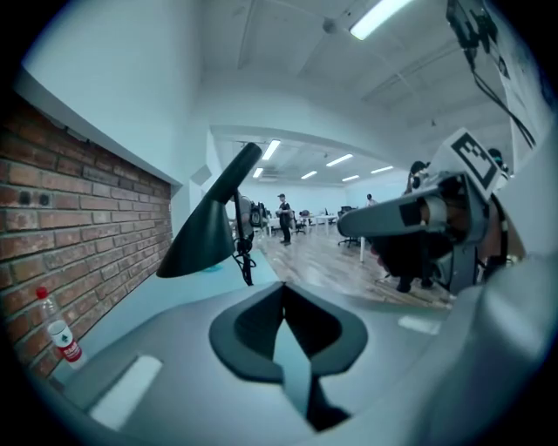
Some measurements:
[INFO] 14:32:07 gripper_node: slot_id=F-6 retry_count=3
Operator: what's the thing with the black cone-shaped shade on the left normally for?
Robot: lighting up a work area
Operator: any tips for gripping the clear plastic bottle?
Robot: grip gently around the body, keep it upright
Operator: What's the length of the vector from the surface at (323, 253) to the black table lamp located at (208, 237)? Round it.
Robot: ~3.2 m
Operator: Is the distance from the camera to the surface at (314, 184) greater than the distance to the black table lamp located at (208, 237)?
Robot: yes
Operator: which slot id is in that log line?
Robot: F-6
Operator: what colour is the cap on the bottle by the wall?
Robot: red
